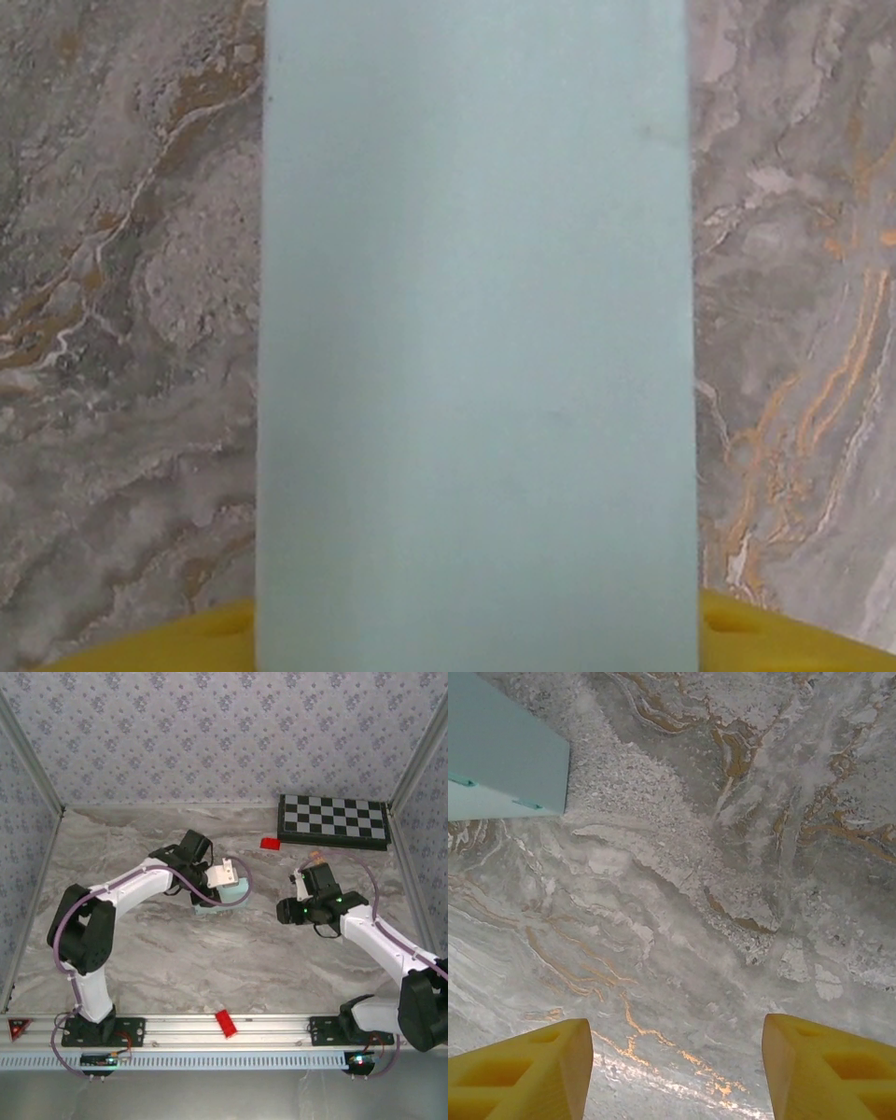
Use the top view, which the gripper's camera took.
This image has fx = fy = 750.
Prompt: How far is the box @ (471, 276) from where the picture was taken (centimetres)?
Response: 6.8

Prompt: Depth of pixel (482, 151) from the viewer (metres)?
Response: 0.068

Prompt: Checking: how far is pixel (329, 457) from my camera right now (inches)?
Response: 2.7

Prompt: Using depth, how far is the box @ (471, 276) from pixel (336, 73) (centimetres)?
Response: 2.3

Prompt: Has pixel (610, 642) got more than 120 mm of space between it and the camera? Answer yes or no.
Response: no

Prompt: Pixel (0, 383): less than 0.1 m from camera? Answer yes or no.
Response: no

